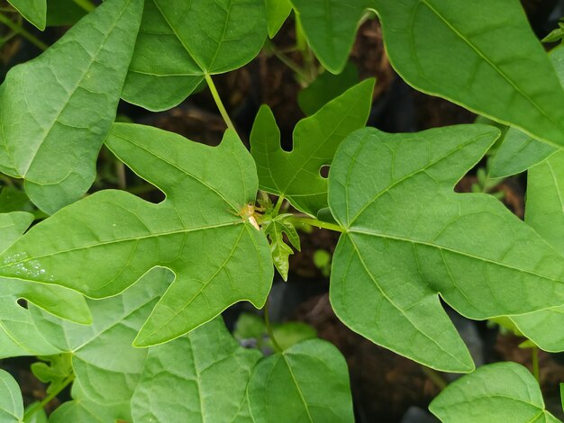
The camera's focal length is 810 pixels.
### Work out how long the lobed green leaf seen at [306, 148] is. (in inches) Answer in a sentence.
I'd say 2.0 in.

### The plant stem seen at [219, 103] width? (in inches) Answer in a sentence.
I'd estimate 0.1 in.

